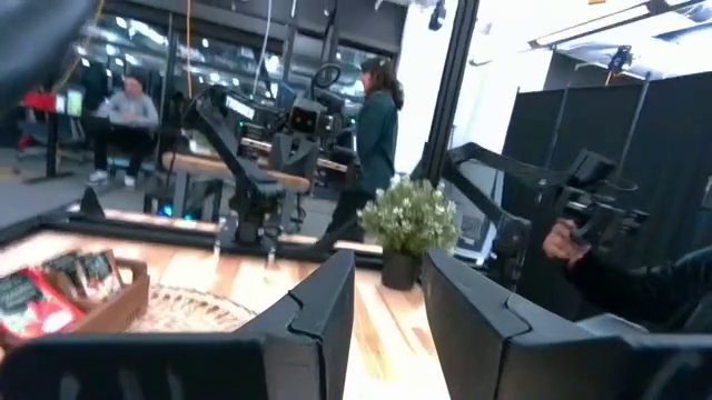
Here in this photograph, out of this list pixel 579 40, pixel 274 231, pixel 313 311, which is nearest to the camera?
pixel 313 311

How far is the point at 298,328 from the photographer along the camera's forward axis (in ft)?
0.201

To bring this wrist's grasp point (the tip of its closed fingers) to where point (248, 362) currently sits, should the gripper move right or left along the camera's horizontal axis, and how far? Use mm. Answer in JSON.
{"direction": "left", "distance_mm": 21}

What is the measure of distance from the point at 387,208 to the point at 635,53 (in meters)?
3.849

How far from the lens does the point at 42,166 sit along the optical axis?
151.40 inches

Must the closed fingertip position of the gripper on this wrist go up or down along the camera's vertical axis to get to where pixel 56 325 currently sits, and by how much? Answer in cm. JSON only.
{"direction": "down", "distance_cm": 9.5}

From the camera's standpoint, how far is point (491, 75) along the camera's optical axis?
151.63 inches

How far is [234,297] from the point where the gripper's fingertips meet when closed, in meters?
0.509

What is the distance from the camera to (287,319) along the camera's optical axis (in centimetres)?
6.4

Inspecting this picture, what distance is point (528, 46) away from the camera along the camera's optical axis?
365.5 centimetres

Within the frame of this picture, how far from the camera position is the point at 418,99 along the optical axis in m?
4.049

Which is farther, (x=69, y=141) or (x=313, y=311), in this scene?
(x=69, y=141)

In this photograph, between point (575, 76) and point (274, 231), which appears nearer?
point (274, 231)

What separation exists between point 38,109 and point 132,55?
120.6 centimetres

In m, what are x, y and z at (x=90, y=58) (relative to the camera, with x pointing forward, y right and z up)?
(3.587, -2.695, 1.464)

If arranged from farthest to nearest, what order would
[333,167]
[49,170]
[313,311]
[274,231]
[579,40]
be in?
1. [49,170]
2. [579,40]
3. [274,231]
4. [333,167]
5. [313,311]

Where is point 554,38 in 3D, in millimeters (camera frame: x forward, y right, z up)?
(3442, 1895, 1595)

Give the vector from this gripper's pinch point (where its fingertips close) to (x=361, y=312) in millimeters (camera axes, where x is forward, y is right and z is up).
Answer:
(480, -6, -160)

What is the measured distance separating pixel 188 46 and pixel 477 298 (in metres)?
4.362

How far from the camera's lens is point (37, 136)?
3863 mm

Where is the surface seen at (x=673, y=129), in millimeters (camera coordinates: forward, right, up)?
(1957, 1733, 407)

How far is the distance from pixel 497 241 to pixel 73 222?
0.908 m

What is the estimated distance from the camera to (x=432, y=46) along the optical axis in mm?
3972

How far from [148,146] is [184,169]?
248.7 centimetres

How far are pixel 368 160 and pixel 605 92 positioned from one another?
1.622 metres

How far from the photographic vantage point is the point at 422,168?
771 mm
